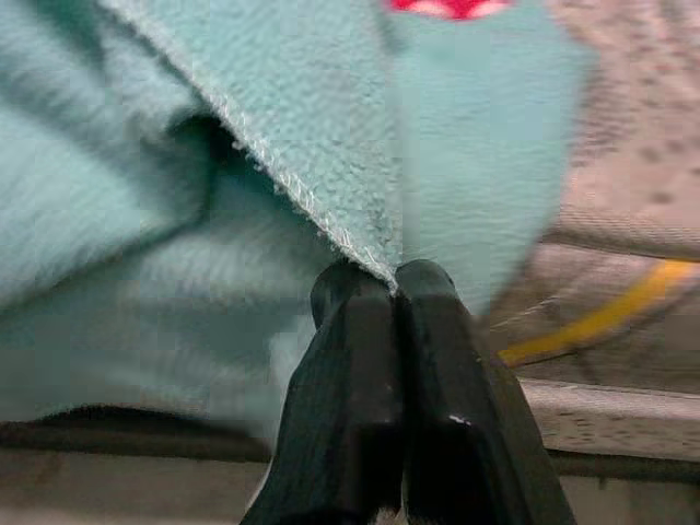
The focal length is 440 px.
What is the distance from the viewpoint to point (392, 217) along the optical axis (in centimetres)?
9.6

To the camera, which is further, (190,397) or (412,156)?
(190,397)

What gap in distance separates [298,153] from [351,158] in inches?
0.51

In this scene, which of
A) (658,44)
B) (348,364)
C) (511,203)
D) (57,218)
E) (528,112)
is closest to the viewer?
(348,364)

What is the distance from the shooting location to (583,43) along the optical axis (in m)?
0.203

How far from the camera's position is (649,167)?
0.164 metres

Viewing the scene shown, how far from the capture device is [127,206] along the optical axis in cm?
9.3

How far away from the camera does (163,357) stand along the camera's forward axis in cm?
12.1

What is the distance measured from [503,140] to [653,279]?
0.071 meters

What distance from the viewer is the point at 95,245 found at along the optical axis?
0.090m

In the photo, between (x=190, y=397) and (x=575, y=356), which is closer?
(x=190, y=397)

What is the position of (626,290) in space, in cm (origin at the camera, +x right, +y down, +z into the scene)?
(8.9, 1.1, 14.3)

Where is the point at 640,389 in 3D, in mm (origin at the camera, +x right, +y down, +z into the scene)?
(115, 53, 178)

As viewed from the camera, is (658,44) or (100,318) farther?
(658,44)

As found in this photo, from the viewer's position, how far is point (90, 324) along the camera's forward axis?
10.9 centimetres

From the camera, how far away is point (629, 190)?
154 millimetres

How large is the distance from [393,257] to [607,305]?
0.094 metres

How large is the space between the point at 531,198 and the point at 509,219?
0.011 m

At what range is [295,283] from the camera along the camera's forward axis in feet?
0.320

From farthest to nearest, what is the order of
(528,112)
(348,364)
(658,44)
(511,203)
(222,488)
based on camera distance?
(222,488) > (658,44) > (528,112) > (511,203) > (348,364)

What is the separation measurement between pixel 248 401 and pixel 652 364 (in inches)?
5.74

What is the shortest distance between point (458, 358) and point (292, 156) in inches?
1.80

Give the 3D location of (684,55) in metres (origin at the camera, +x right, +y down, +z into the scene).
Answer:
(0.161, -0.098, 0.216)
